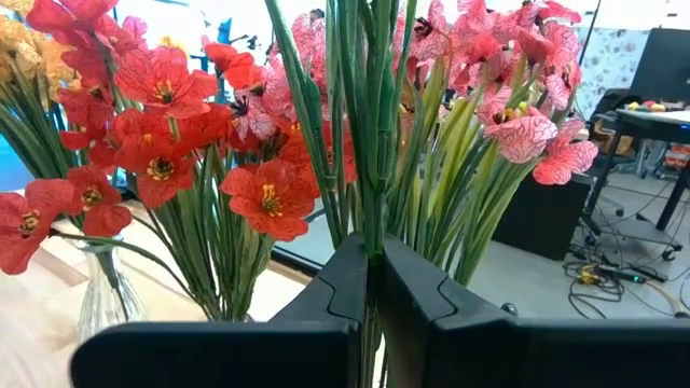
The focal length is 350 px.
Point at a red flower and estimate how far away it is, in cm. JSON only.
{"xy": [272, 201], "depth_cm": 13.7}
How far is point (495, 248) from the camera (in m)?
2.446
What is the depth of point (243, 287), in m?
0.225
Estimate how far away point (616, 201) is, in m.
3.293
